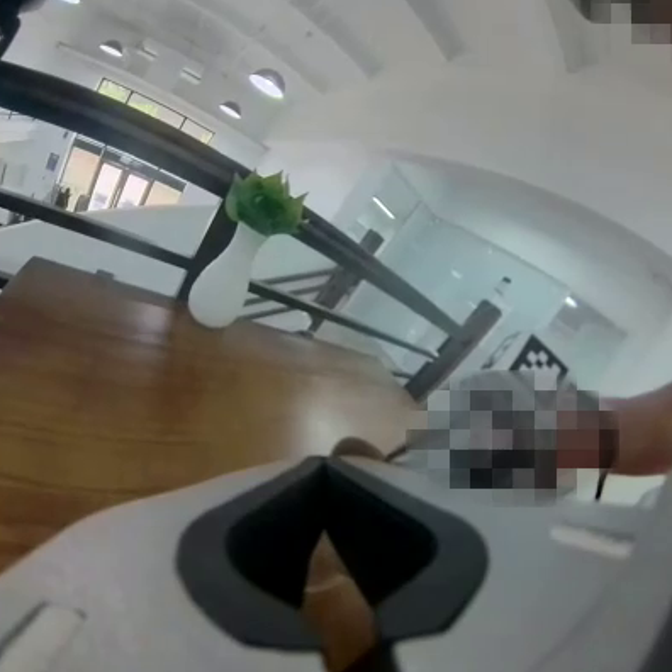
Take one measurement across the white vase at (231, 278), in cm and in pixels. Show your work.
Real span ≈ 8.3 cm
Endpoints: (207, 266), (247, 286)
Span in pixels = √((247 - 207)² + (286 - 266)²) = 45 px
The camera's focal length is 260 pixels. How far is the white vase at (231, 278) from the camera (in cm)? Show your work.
Distance from the camera = focal length · real span / span in pixels = 260 · 8.3 / 45 = 48.0 cm
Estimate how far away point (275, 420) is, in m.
0.396
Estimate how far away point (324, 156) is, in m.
3.962
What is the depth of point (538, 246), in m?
2.883
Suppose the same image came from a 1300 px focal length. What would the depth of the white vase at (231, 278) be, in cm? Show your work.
Distance from the camera = focal length · real span / span in pixels = 1300 · 8.3 / 45 = 239.8 cm
